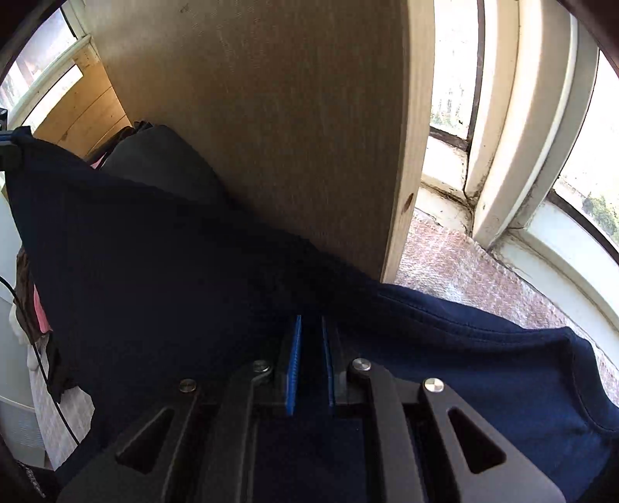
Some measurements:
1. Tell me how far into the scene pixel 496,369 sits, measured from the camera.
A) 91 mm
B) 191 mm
A
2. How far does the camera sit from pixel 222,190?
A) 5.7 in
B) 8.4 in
A
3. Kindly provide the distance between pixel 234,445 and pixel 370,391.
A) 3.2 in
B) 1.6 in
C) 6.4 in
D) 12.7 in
B
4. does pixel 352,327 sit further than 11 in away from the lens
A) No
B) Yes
A
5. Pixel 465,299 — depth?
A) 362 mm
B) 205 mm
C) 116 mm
C
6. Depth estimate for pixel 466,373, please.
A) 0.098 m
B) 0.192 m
A
